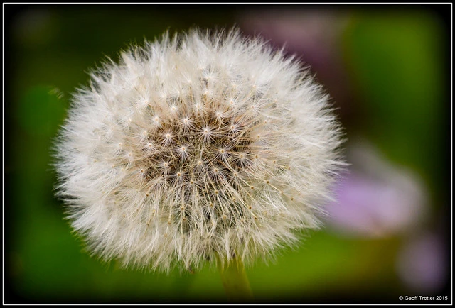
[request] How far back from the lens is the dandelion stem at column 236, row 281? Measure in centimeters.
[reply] 9.3 cm.
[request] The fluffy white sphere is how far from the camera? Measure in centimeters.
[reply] 8.9 cm.
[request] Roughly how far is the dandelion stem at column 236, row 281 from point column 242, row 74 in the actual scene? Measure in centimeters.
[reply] 3.3 cm.
